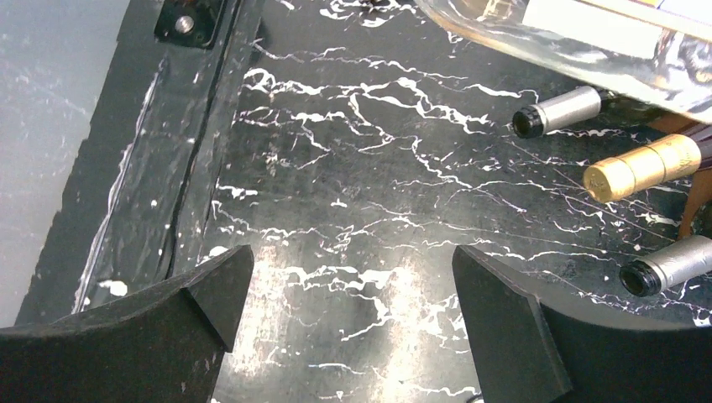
Say the depth of pixel <271, 127>. Answer: approximately 40cm
Give me the depth of pixel <197, 255>. Answer: approximately 37cm
Pixel <120, 83> is less than 90cm from camera, true? Answer: yes
the depth at pixel <26, 149>? Answer: approximately 39cm
Can you tell how far pixel <152, 145> is from the camera? Answer: approximately 40cm
